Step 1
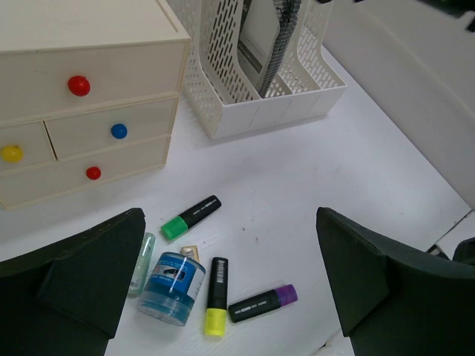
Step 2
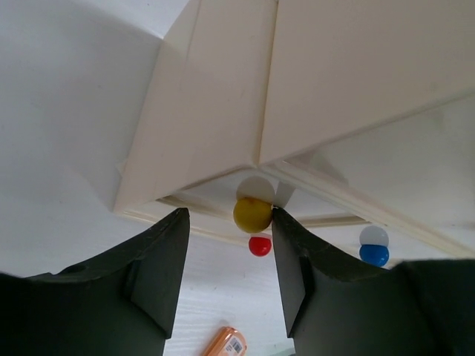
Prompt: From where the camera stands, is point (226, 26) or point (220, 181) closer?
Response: point (220, 181)

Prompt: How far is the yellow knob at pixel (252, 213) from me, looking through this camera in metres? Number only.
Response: 0.135

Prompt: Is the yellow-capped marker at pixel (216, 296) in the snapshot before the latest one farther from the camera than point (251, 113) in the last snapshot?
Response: Yes.

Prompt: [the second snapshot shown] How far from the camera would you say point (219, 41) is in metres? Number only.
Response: 0.143

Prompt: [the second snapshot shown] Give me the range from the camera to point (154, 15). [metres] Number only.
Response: 0.270

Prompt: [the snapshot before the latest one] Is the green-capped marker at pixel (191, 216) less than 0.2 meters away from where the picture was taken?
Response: No.

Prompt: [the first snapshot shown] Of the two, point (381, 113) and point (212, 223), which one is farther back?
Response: point (381, 113)

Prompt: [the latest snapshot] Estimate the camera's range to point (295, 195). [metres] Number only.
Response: 0.120

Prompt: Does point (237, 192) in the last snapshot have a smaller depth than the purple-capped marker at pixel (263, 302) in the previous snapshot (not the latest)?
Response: Yes.

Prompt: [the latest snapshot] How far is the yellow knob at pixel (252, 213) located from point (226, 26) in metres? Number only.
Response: 0.094

